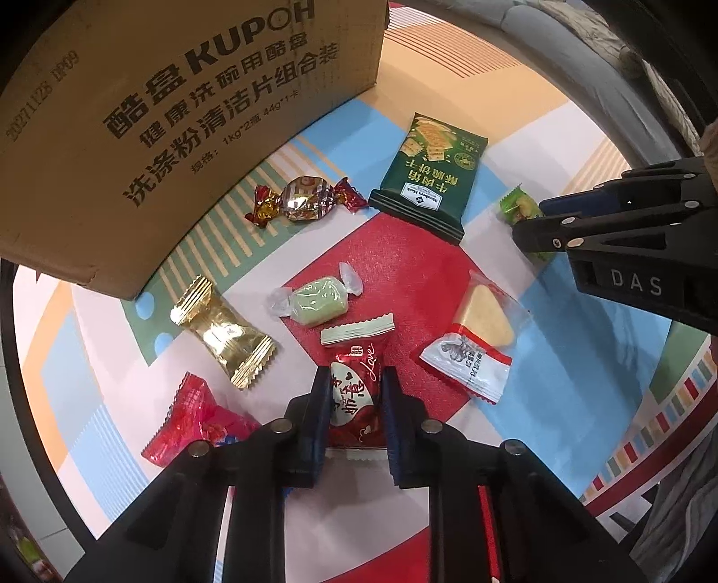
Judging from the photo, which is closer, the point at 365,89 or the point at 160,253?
the point at 160,253

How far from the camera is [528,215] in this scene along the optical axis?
4.97 inches

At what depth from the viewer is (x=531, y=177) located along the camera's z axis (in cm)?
15.0

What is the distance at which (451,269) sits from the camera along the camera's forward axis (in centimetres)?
13.8

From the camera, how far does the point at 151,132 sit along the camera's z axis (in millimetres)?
71

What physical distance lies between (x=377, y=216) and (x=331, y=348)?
73 mm

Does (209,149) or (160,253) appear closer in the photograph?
(209,149)

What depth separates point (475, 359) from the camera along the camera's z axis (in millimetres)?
118

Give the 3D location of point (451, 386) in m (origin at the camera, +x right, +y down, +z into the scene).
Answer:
(0.048, 0.040, 0.127)

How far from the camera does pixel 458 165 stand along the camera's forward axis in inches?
5.40

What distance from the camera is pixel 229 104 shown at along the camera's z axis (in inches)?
3.64

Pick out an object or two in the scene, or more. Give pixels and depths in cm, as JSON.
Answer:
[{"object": "cardboard box", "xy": [171, 112], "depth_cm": 7.1}, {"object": "pale green wrapped candy", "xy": [317, 301], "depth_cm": 12.4}, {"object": "dark green cracker pack", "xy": [429, 173], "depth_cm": 13.5}, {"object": "red packet", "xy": [198, 422], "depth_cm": 9.5}, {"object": "triangular biscuit packet", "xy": [476, 337], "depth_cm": 12.0}, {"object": "red-gold foil candy", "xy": [305, 200], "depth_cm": 12.7}]

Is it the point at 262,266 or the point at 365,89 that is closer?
the point at 262,266

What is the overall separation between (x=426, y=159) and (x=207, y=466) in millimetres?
169

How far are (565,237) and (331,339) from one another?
11.8 cm

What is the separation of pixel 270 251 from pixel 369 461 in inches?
4.67

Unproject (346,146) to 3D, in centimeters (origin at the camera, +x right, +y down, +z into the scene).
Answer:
(-0.6, -9.8, 15.1)

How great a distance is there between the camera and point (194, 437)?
3.63 inches
